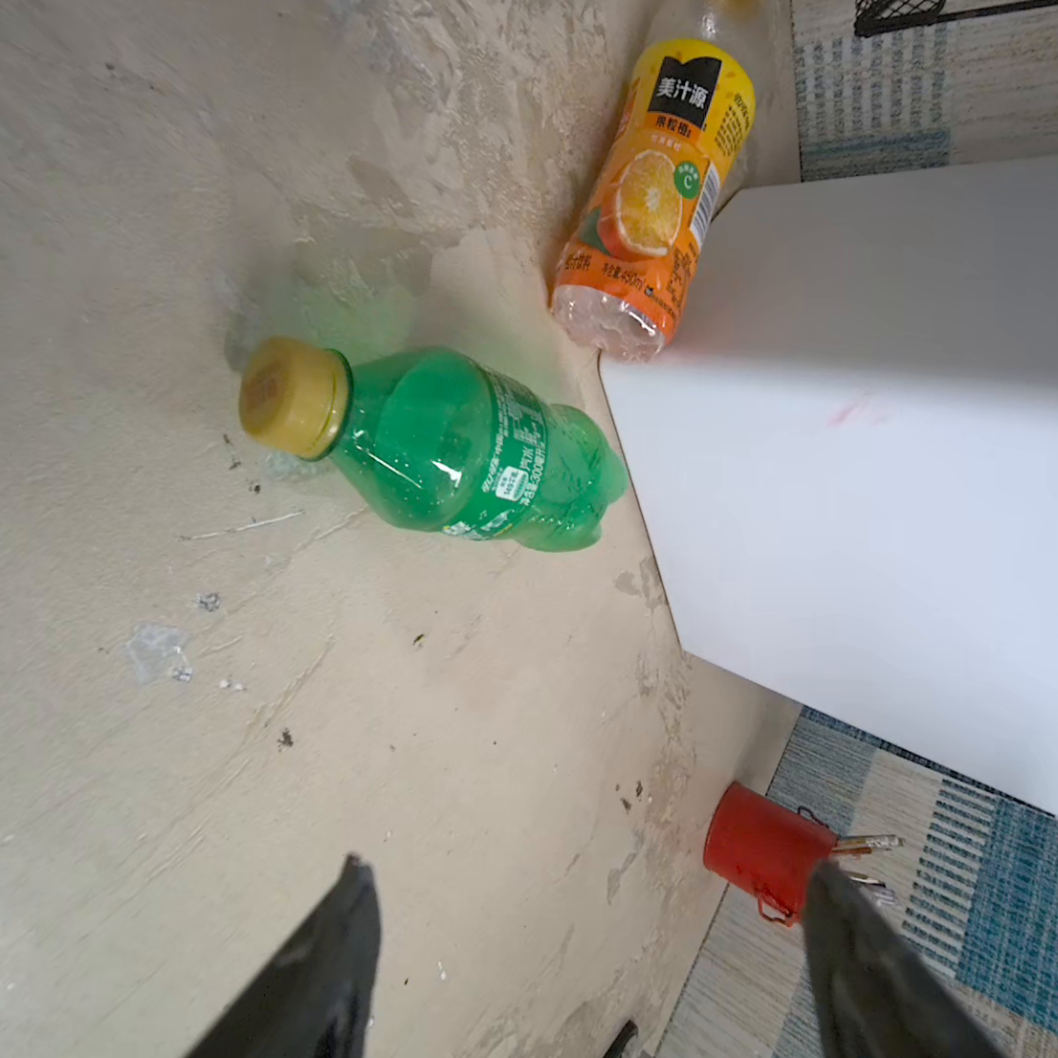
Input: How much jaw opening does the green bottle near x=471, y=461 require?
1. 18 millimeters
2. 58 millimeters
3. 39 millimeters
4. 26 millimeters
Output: 2
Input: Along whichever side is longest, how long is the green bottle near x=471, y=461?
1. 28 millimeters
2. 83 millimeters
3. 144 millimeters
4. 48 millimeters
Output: 3
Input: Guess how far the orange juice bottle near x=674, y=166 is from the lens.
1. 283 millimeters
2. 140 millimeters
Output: 1
